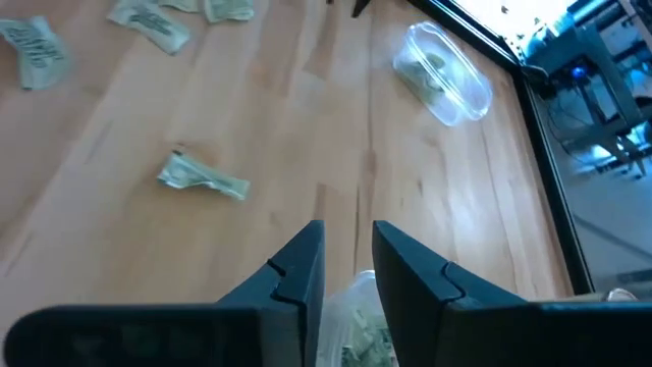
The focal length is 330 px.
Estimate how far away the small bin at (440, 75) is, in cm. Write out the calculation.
Real size ≈ 14.0 cm
Opposite edges: (405, 36), (479, 118)
Size in pixels = √((479 - 405)² + (118 - 36)²) = 110 px
Distance = focal length · real size / size in pixels = 330 · 14.0 / 110 = 42.0 cm
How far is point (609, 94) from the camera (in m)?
2.859
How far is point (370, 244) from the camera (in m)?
0.303
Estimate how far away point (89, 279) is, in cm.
18.8
